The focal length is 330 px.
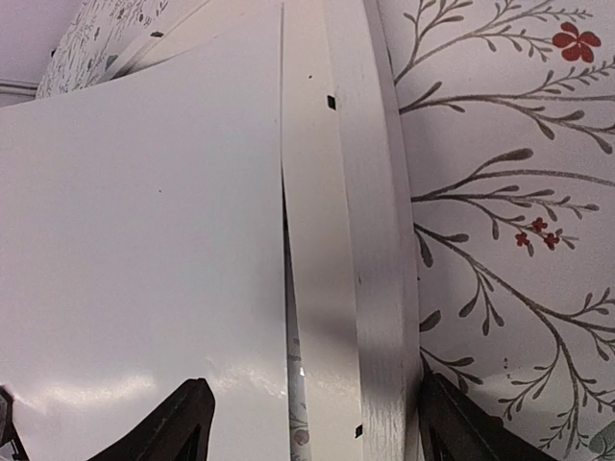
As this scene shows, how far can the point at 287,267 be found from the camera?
0.392 feet

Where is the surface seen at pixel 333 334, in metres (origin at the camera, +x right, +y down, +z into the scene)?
(0.008, 0.035, 0.106)

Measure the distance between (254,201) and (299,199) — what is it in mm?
21

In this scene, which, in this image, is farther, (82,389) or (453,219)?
(82,389)

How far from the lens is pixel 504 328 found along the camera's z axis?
0.267 ft

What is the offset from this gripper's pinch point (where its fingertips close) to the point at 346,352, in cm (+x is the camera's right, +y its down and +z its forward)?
(1.1, -1.1, 1.0)

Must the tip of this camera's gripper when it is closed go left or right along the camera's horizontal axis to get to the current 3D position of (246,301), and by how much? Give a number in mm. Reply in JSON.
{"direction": "left", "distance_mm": 27}

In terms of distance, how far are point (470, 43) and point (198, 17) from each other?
0.142 metres

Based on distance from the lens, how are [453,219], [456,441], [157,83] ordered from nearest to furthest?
[456,441], [453,219], [157,83]

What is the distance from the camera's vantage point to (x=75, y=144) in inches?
6.57

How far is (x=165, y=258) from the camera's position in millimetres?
147

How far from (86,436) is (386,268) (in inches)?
10.12

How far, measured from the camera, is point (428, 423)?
0.089 meters

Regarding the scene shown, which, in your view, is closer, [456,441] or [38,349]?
[456,441]

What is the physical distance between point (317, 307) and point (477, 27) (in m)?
0.106

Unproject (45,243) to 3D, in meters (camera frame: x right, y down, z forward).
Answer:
(-0.170, 0.009, 0.163)

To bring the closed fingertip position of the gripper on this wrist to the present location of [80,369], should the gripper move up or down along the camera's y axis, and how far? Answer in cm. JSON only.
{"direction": "down", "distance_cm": 3.9}

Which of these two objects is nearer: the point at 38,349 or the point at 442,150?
the point at 442,150

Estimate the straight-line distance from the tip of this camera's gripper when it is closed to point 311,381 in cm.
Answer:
2.1

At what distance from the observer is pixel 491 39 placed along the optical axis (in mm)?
78

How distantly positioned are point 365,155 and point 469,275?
4.6 cm

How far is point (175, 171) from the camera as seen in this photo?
145 mm

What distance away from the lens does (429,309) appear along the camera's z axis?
0.095 metres

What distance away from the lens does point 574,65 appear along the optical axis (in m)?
0.064

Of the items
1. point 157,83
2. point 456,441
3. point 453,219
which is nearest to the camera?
point 456,441

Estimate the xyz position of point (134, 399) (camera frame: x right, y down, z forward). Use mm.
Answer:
(-103, 100, 156)

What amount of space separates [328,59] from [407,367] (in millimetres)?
102
